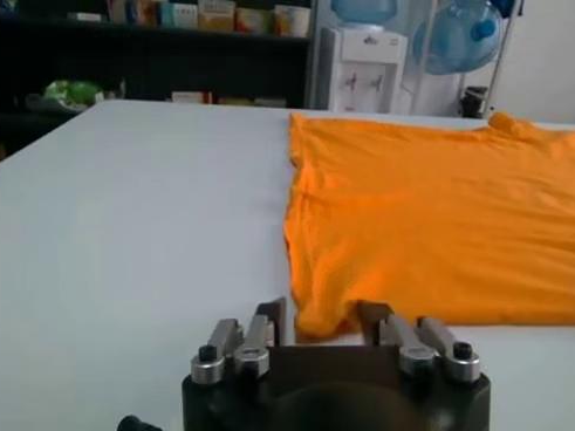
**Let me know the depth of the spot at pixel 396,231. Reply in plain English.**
About 0.318 meters.

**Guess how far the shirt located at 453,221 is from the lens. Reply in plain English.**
Roughly 0.337 meters from the viewpoint.

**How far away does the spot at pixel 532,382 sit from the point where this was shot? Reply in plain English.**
It's 0.193 meters away.

